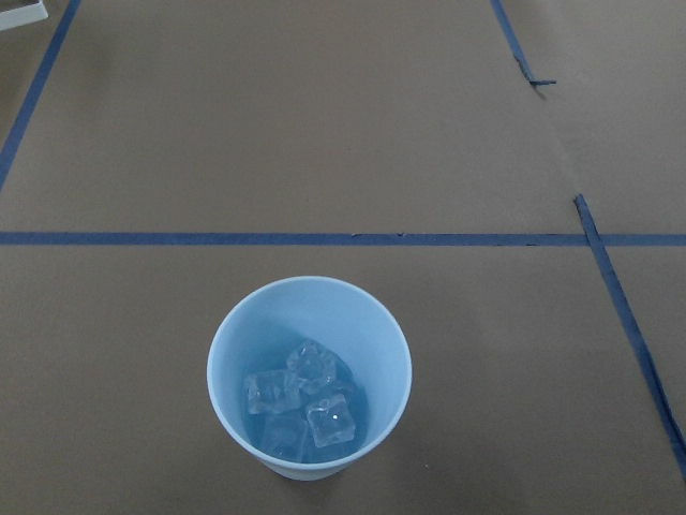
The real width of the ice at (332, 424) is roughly two centimetres.
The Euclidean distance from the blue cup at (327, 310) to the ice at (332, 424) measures five centimetres.
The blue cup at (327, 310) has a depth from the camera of twenty-two centimetres.
